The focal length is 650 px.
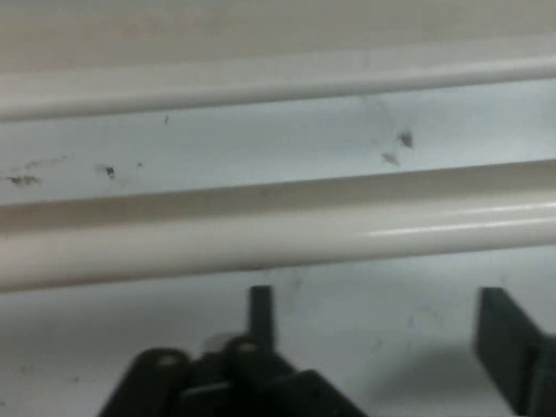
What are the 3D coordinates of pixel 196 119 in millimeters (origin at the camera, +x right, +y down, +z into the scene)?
(-38, -41, 303)

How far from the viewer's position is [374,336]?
281 millimetres

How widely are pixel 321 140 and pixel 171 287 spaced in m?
0.095

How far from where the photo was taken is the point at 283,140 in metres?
0.301

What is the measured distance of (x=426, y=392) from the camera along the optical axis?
0.276 metres

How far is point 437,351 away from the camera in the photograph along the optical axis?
280mm

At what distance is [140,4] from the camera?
1.020ft

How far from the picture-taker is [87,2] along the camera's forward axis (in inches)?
12.22

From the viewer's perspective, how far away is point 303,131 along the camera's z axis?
303 mm

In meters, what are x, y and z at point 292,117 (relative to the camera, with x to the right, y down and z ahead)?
(0.007, -0.042, 0.304)

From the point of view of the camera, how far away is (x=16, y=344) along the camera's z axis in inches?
10.90

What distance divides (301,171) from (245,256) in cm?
12.3

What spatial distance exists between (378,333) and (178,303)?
86 millimetres

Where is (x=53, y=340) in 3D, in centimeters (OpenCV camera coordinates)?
(-9.4, 5.6, 27.8)

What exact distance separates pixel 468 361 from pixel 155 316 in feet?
0.437

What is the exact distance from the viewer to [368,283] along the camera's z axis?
11.27 inches

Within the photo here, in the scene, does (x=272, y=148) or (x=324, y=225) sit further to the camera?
(x=272, y=148)

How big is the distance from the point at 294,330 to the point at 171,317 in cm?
5.3

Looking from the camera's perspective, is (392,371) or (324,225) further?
(392,371)

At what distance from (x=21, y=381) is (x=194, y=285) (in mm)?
81

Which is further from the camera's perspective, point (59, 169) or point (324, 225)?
point (59, 169)
